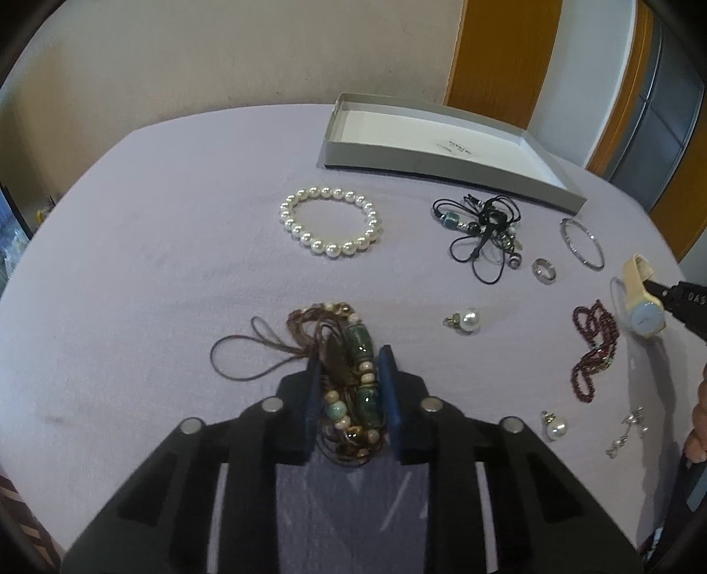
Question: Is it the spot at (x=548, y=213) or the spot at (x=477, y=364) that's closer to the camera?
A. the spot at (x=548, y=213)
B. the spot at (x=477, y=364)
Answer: B

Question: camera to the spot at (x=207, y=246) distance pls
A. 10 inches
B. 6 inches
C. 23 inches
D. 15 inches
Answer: B

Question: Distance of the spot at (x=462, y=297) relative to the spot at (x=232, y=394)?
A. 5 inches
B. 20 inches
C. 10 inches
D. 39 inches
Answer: A

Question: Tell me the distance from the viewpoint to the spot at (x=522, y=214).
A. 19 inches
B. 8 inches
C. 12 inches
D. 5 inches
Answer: B

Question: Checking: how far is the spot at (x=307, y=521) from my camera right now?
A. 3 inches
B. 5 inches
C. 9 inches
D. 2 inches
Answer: A

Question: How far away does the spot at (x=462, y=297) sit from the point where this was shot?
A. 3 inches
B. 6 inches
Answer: B

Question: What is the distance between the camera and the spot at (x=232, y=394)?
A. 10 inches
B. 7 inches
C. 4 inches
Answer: C

